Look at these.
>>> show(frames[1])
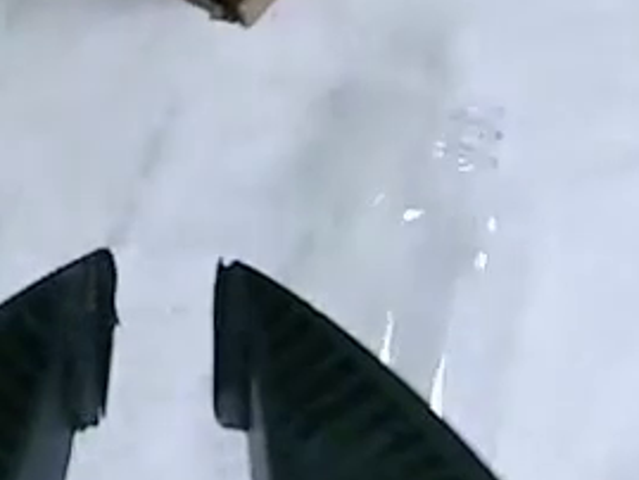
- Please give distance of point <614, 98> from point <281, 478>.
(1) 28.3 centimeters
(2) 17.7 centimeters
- 2
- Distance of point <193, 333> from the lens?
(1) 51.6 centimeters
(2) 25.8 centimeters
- 2
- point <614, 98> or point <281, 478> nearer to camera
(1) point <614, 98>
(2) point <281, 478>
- 2
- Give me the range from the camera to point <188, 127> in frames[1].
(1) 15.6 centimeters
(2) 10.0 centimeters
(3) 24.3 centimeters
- 3
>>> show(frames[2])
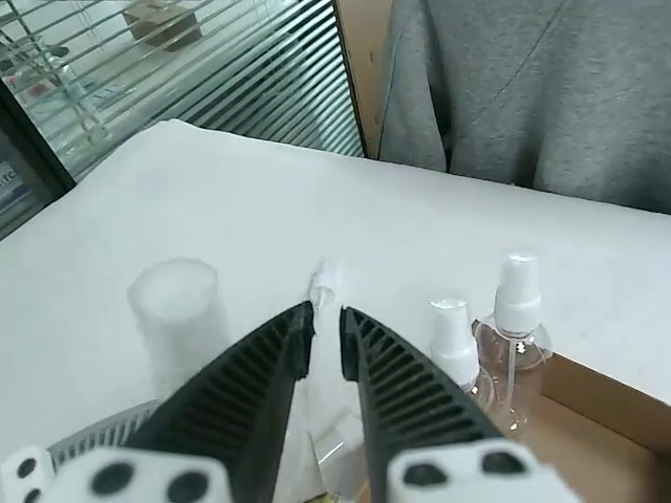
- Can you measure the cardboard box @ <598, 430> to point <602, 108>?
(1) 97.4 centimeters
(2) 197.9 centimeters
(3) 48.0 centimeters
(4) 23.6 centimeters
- 4
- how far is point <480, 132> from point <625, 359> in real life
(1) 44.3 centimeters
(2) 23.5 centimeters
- 2
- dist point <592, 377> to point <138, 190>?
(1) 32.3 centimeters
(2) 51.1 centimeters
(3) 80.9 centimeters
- 2
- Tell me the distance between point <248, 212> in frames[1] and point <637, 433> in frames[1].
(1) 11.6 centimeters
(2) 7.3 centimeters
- 1
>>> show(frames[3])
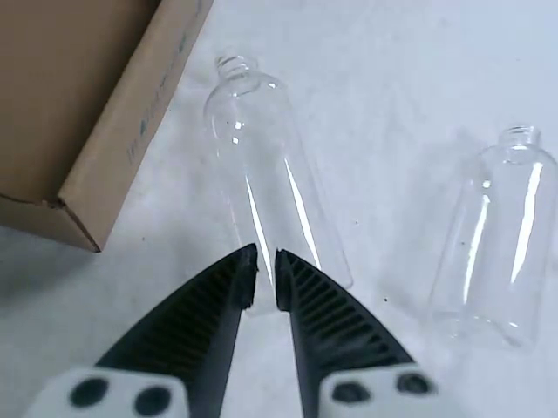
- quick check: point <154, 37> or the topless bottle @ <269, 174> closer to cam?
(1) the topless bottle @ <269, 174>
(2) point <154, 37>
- 2
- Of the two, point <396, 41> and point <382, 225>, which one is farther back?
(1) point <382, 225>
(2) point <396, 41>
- 2
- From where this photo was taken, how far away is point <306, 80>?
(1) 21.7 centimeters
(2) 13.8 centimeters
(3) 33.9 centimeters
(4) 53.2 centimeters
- 1
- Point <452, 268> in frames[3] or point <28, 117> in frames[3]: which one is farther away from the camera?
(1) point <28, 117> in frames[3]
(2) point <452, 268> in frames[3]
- 2
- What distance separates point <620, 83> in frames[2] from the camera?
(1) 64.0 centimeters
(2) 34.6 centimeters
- 2
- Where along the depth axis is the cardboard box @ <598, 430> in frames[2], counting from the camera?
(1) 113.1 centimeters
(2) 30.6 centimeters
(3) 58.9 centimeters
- 2
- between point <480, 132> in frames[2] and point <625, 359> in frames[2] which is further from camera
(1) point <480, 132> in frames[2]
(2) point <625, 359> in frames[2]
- 1
